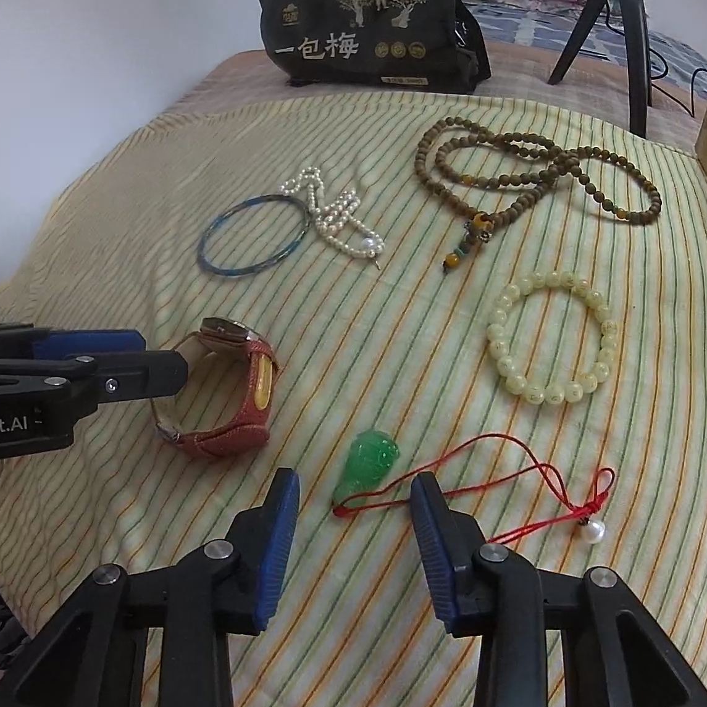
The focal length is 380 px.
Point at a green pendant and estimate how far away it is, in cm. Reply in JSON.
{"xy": [372, 454], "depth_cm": 13.2}
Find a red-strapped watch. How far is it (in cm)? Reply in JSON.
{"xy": [264, 377], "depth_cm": 14.5}
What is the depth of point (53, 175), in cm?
32.1
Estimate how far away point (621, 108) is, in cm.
21.9
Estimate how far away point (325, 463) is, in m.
0.137
